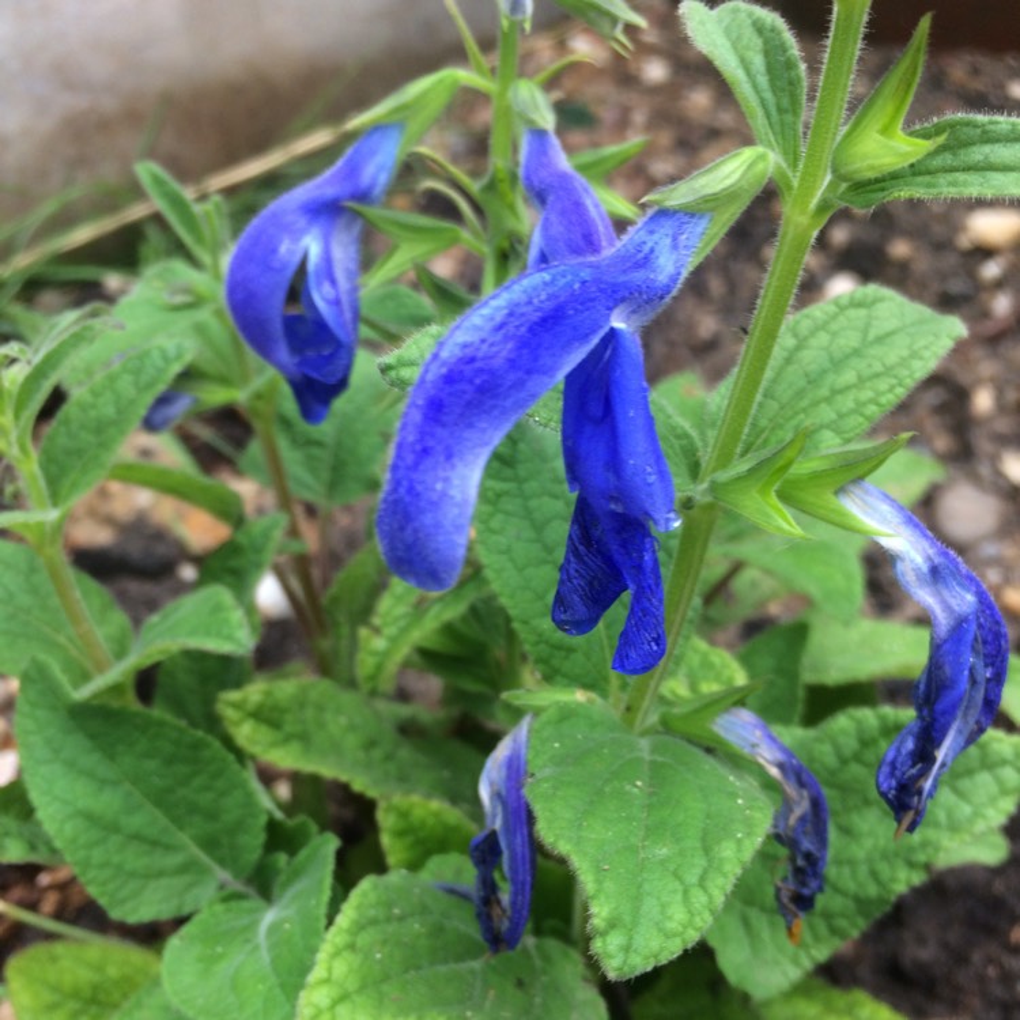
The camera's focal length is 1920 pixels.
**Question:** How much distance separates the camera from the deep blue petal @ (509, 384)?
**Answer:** Its depth is about 15.7 centimeters.

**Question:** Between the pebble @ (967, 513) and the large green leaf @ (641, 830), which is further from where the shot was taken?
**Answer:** The pebble, it's more distant.

